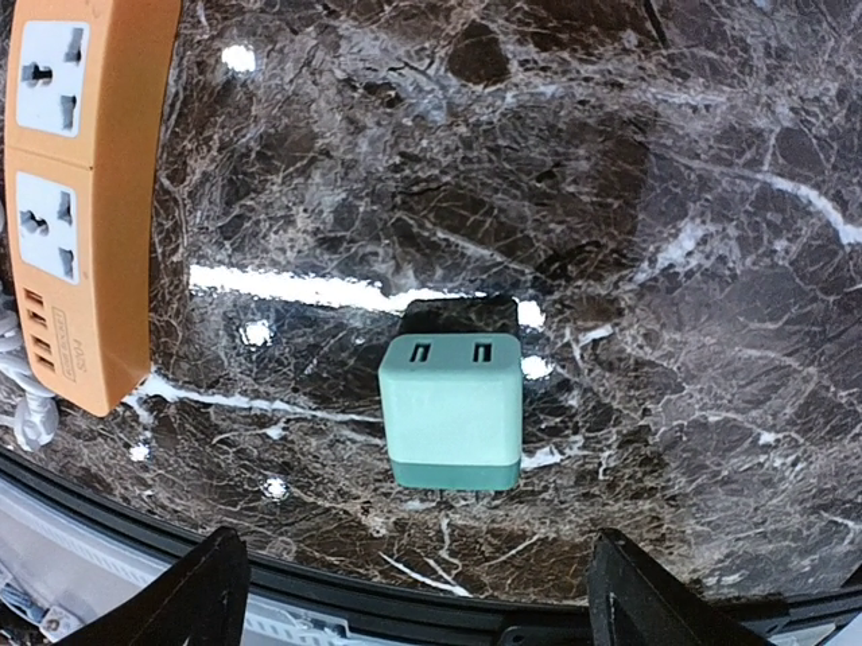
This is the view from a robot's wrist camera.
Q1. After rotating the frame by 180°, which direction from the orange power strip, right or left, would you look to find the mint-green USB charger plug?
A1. left

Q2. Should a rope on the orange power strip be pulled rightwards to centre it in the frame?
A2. yes

